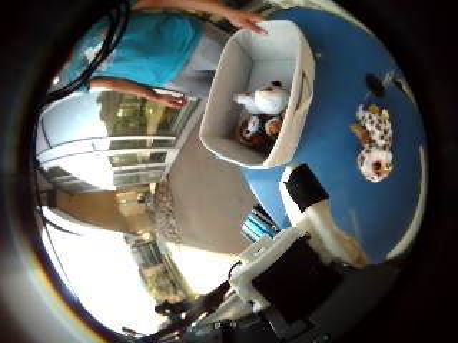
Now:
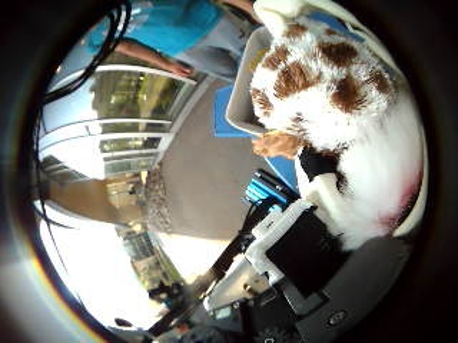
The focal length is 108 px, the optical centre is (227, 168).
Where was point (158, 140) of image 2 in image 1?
[164, 155]
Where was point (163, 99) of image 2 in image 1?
[168, 114]
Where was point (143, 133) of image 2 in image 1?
[150, 149]
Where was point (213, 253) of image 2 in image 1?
[224, 265]
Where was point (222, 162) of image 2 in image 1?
[226, 178]
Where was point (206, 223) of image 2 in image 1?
[213, 236]
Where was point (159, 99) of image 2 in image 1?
[164, 114]
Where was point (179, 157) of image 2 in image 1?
[185, 171]
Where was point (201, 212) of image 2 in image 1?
[207, 225]
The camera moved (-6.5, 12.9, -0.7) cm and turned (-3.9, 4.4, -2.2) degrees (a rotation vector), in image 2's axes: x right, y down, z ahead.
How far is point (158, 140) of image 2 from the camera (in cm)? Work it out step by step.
Same point in image 1: (164, 155)
Lens distortion: too large to triangulate
Estimated depth ≈ 261.8 cm
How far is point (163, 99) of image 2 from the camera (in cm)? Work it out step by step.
Same point in image 1: (168, 114)
Lens distortion: too large to triangulate
Estimated depth ≈ 173.5 cm
